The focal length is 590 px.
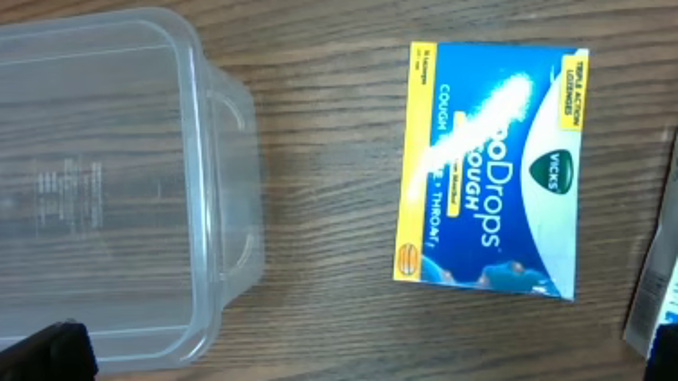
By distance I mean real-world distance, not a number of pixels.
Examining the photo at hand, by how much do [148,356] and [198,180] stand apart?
64 mm

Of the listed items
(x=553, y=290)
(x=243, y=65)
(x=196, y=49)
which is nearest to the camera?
(x=196, y=49)

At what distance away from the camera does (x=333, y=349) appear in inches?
12.01

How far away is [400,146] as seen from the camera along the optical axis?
11.69 inches

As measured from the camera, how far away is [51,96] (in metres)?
0.33

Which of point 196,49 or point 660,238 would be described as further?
point 660,238

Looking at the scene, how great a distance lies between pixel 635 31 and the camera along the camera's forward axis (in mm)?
275

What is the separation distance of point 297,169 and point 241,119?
0.04 m

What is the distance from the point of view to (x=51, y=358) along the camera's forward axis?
0.09 meters

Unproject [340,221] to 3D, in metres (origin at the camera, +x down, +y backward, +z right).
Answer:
(0.016, -0.303, 0.001)

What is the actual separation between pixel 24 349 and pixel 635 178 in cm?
26.9

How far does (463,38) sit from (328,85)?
0.241ft

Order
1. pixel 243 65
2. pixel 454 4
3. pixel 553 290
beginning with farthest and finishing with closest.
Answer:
1. pixel 243 65
2. pixel 454 4
3. pixel 553 290

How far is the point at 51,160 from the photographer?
1.093 feet

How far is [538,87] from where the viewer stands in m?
0.26

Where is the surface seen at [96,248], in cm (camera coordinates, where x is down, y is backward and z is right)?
(3.1, -32.8, -13.3)

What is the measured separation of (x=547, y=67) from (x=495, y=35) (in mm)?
42

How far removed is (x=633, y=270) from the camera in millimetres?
277

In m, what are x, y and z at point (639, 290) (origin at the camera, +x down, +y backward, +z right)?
(0.047, -0.273, 0.142)

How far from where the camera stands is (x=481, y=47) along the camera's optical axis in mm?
262

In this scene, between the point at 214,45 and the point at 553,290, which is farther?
the point at 214,45

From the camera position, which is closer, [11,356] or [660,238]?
[11,356]

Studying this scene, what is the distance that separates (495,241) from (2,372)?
0.21 meters
